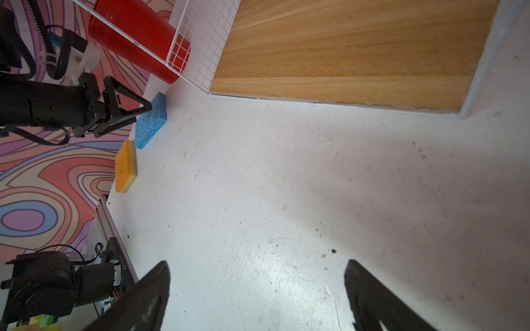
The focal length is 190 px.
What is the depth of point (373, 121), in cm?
15.9
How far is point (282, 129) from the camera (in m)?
0.21
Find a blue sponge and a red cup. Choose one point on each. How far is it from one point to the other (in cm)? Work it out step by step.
Blue sponge: at (151, 120), depth ≈ 42.3 cm
Red cup: at (129, 14), depth ≈ 32.3 cm
Gap across the image ≈ 15.1 cm
Depth gap = 42.3 - 32.3 = 10.0 cm
Total distance = √(gap across the image² + depth gap²) = √(15.1² + 10.0²) = 18.1 cm
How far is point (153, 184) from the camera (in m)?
0.38
